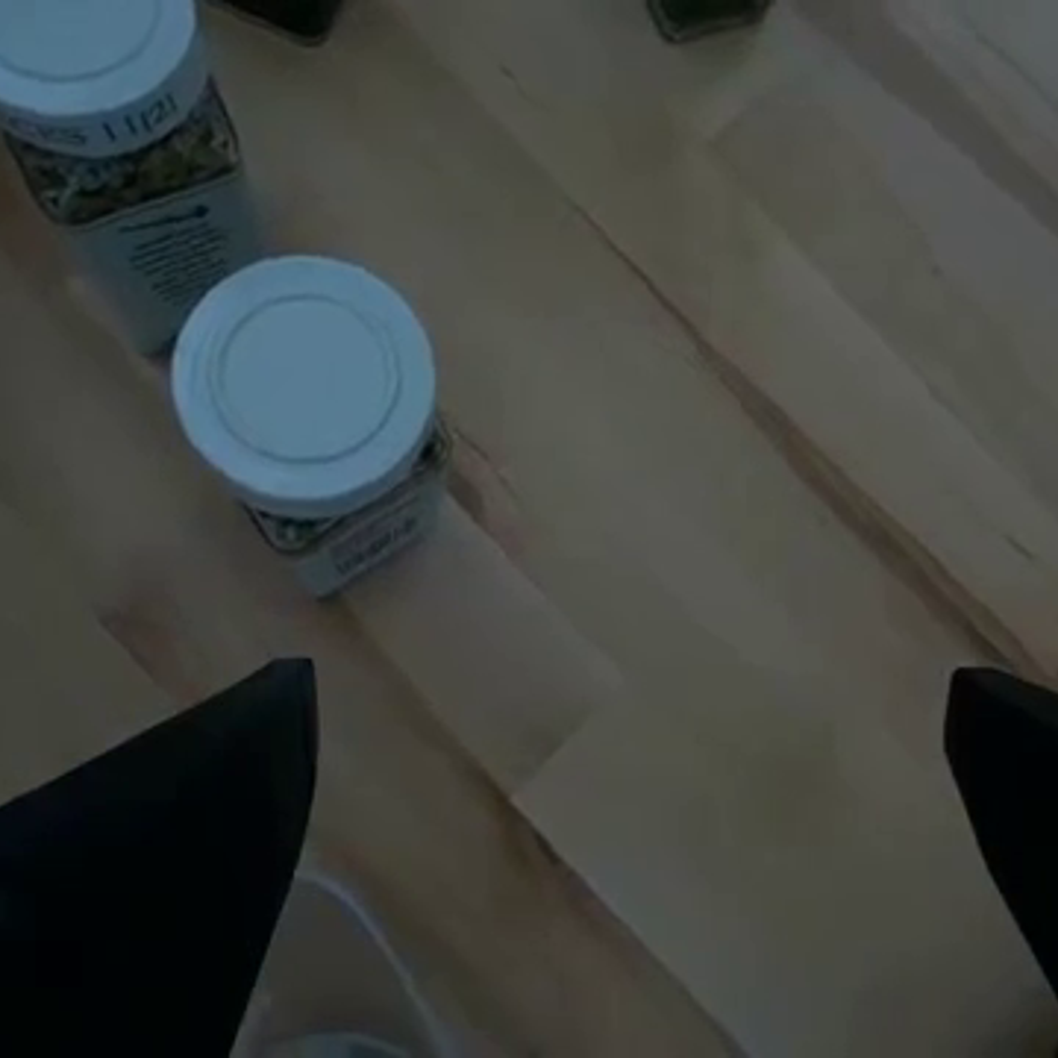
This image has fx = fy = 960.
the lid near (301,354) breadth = 43 mm
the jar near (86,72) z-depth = 168 mm
